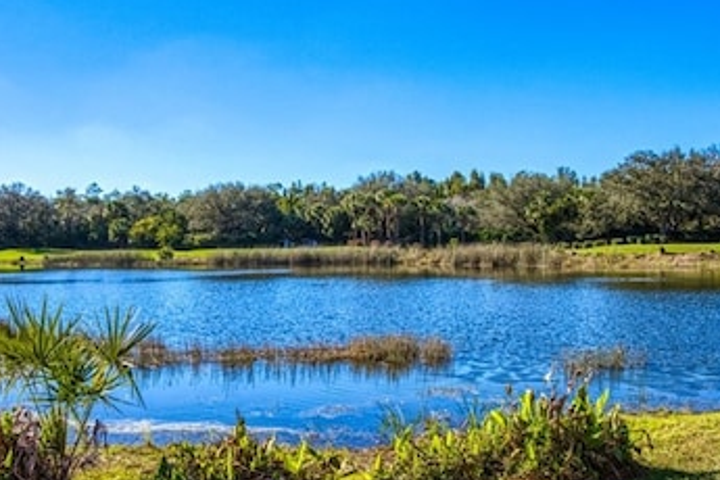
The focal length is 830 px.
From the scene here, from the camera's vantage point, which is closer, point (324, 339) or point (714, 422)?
point (714, 422)

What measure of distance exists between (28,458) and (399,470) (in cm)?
315

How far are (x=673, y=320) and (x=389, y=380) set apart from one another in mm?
15006

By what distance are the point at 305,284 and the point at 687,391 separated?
1330 inches

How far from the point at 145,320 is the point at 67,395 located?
79.7 feet

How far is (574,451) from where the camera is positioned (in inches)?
306

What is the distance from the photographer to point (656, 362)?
21076 millimetres

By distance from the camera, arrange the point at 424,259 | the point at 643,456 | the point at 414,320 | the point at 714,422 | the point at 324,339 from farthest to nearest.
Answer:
the point at 424,259, the point at 414,320, the point at 324,339, the point at 714,422, the point at 643,456

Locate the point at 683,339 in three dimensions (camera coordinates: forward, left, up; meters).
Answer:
(24.95, -9.43, -2.94)

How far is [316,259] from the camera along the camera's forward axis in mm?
77349

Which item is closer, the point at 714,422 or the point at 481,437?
the point at 481,437

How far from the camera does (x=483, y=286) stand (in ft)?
152

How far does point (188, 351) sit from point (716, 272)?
4719 cm

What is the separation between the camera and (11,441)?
6.72 metres

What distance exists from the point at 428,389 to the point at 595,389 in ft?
11.5

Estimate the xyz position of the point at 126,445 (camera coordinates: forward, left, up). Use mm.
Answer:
(11258, 3262, -2872)

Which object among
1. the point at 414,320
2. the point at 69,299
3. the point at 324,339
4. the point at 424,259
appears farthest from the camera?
the point at 424,259

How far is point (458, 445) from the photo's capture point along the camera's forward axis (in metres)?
7.39

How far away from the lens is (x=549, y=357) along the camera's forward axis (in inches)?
844

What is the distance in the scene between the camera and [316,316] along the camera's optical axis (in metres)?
31.5

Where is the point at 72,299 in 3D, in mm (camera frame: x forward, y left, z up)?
(38666, 13747, -2849)

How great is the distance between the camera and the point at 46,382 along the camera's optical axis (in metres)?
7.31

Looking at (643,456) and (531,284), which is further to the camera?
(531,284)
